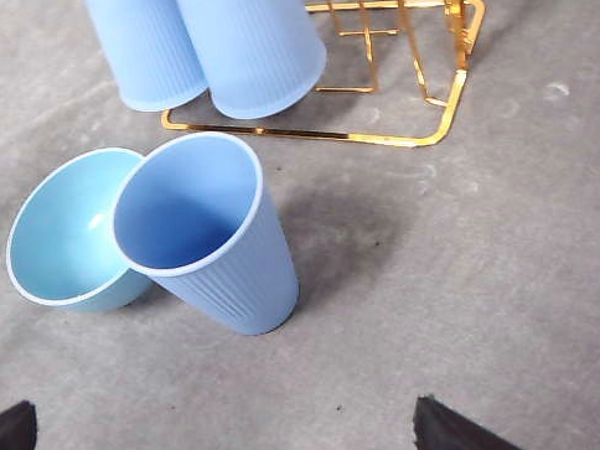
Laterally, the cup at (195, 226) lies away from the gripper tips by 1.8 cm to the left.
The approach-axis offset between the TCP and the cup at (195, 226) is 21.2 cm.
